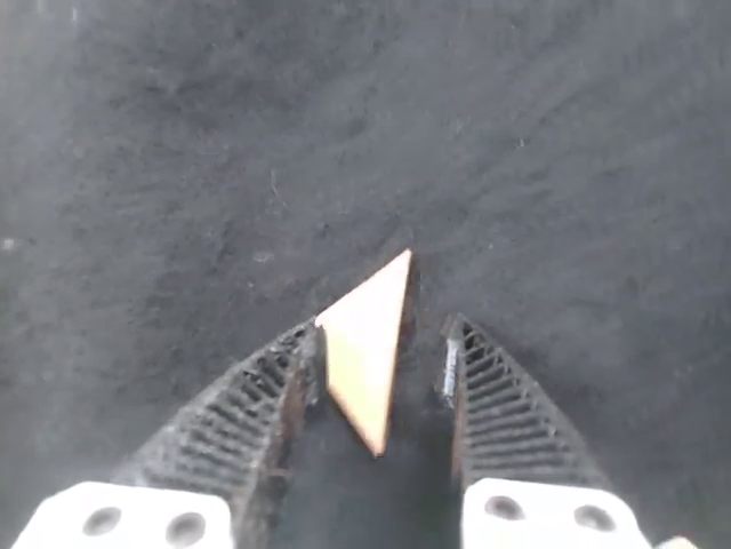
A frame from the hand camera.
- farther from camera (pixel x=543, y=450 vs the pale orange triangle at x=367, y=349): the pale orange triangle at x=367, y=349
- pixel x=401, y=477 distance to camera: 5.0 in
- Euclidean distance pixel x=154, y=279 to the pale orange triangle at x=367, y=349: 2.2 in
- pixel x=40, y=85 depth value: 5.0 in
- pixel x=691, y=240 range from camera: 4.9 in
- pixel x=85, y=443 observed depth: 5.1 in
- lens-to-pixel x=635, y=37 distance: 4.9 in
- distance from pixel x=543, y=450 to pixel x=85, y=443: 4.4 in
